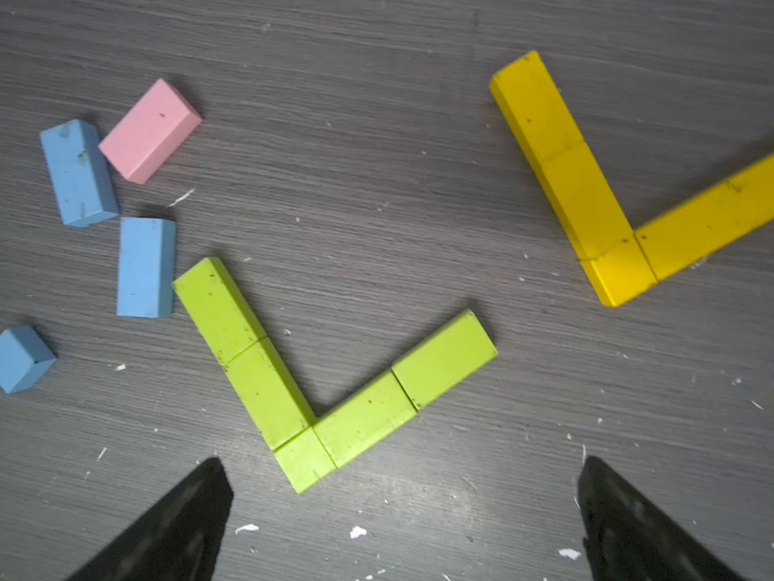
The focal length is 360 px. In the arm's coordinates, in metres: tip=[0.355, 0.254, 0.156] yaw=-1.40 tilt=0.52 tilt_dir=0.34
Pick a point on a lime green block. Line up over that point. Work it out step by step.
Lime green block: at (457, 349)
Where the gripper would land: (432, 367)
Offset right in the image ≈ 0.015 m
Offset up in the image ≈ 0.011 m
Image right, in the arm's axes = (cos(yaw), sin(yaw)) = (cos(-1.40), sin(-1.40)) = (0.170, -0.985)
Image up, in the arm's axes = (-sin(yaw), cos(yaw)) = (0.985, 0.170)
Move = offset right * image right + offset up * image up = 0.015 * (0.170, -0.985) + 0.011 * (0.985, 0.170) = (0.013, -0.013) m
New position = tip + move = (0.355, 0.254) + (0.013, -0.013) = (0.368, 0.241) m
Length of the move = sqrt(0.013^2 + (-0.013)^2) = 0.018 m
Lined up to begin with (within 0.02 m)? 0.018 < 0.02, so yes
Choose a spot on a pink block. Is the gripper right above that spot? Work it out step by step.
Pink block: at (160, 119)
Where the gripper would land: (432, 367)
Offset right in the image ≈ -0.177 m
Offset up in the image ≈ 0.145 m
Image right, in the arm's axes = (cos(yaw), sin(yaw)) = (cos(-1.40), sin(-1.40)) = (0.170, -0.985)
Image up, in the arm's axes = (-sin(yaw), cos(yaw)) = (0.985, 0.170)
Move = offset right * image right + offset up * image up = -0.177 * (0.170, -0.985) + 0.145 * (0.985, 0.170) = (0.113, 0.199) m
New position = tip + move = (0.355, 0.254) + (0.113, 0.199) = (0.468, 0.453) m
Length of the move = sqrt(0.113^2 + 0.199^2) = 0.229 m
Lined up (within 0.02 m)? 0.229 >= 0.02, so no
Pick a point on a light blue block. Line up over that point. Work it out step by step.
Light blue block: at (79, 168)
Where the gripper would land: (432, 367)
Offset right in the image ≈ -0.235 m
Offset up in the image ≈ 0.117 m
Image right, in the arm's axes = (cos(yaw), sin(yaw)) = (cos(-1.40), sin(-1.40)) = (0.170, -0.985)
Image up, in the arm's axes = (-sin(yaw), cos(yaw)) = (0.985, 0.170)
Move = offset right * image right + offset up * image up = -0.235 * (0.170, -0.985) + 0.117 * (0.985, 0.170) = (0.075, 0.251) m
New position = tip + move = (0.355, 0.254) + (0.075, 0.251) = (0.430, 0.505) m
Length of the move = sqrt(0.075^2 + 0.251^2) = 0.262 m
Lined up to begin with (within 0.02 m)? 0.262 >= 0.02, so no
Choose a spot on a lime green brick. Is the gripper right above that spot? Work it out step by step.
Lime green brick: at (378, 409)
Where the gripper would land: (432, 367)
Offset right in the image ≈ -0.034 m
Offset up in the image ≈ -0.026 m
Image right, in the arm's axes = (cos(yaw), sin(yaw)) = (cos(-1.40), sin(-1.40)) = (0.170, -0.985)
Image up, in the arm's axes = (-sin(yaw), cos(yaw)) = (0.985, 0.170)
Move = offset right * image right + offset up * image up = -0.034 * (0.170, -0.985) + (-0.026) * (0.985, 0.170) = (-0.031, 0.029) m
New position = tip + move = (0.355, 0.254) + (-0.031, 0.029) = (0.324, 0.283) m
Length of the move = sqrt((-0.031)^2 + 0.029^2) = 0.042 m
Lined up (within 0.02 m)? 0.042 >= 0.02, so no
